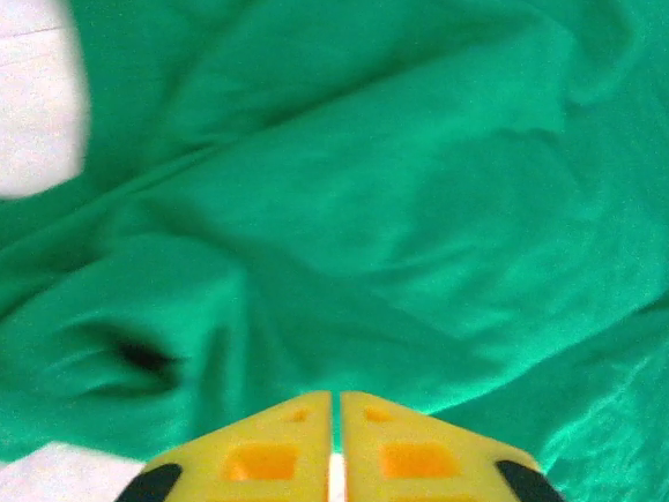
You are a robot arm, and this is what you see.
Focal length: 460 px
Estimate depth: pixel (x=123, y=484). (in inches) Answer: 7.6 inches.
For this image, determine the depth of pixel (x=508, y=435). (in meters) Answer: 0.269 meters.
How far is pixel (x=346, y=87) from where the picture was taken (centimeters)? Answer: 19.3 centimeters.
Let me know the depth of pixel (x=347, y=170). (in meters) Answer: 0.193 meters.
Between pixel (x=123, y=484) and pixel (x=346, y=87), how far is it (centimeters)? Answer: 19.5 centimeters.
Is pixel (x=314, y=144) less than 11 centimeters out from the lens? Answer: No.
